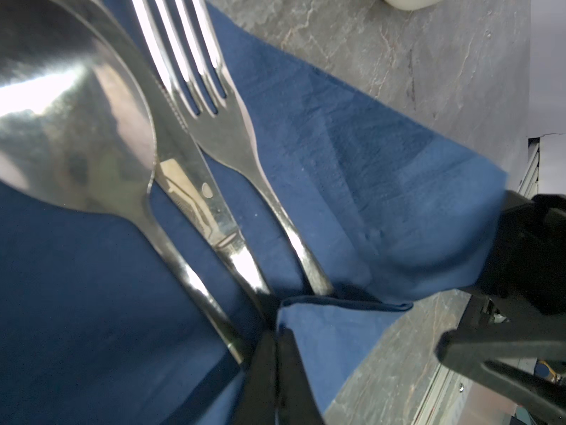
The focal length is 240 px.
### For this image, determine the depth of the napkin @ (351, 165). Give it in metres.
About 0.114 metres

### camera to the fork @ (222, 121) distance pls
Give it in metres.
About 0.081 metres

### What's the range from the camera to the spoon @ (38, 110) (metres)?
About 0.052 metres

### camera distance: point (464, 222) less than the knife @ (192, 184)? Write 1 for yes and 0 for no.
0

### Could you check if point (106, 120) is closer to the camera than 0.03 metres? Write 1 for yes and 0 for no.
0

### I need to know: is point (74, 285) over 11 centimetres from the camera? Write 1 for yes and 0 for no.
0

